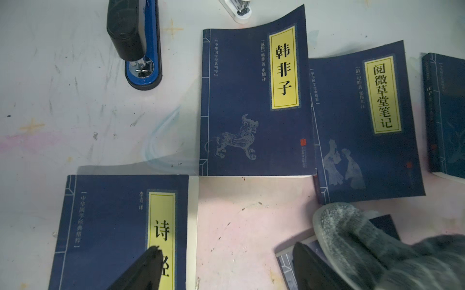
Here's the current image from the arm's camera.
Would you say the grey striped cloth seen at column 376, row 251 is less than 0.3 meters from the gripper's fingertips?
yes
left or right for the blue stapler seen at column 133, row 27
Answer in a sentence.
With the gripper as reference, the blue stapler seen at column 133, row 27 sits to the left.
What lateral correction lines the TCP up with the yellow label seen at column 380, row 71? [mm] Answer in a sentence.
The lateral offset of the yellow label seen at column 380, row 71 from the gripper fingertips is 200 millimeters to the right.
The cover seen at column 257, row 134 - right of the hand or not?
yes
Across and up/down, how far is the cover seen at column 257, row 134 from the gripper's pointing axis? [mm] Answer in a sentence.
In the gripper frame, pointing the fingers straight at the cover seen at column 257, row 134 calls for a shift of 35 millimeters to the right and 23 millimeters up.
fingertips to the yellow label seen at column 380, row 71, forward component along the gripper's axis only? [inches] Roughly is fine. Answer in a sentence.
Moving straight along its axis, the tool tip reaches the level of the yellow label seen at column 380, row 71 after 7 inches.
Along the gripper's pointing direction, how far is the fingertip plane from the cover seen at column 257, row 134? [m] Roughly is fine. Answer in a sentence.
Along where the gripper points, the separation between its tips and the cover seen at column 257, row 134 is 0.12 meters.
